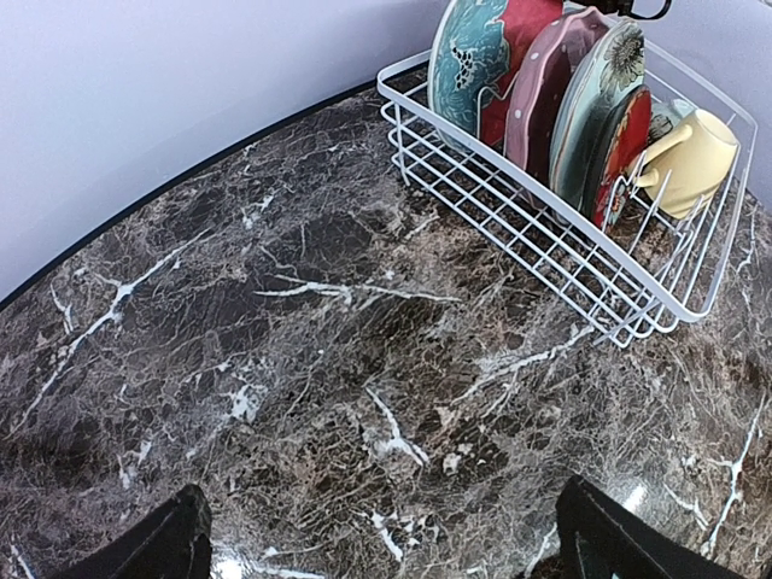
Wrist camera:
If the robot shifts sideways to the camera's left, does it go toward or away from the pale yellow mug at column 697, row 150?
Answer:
away from
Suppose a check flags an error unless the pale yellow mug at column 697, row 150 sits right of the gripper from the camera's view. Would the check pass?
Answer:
yes
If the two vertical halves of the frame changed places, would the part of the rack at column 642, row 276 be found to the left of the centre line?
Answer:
yes
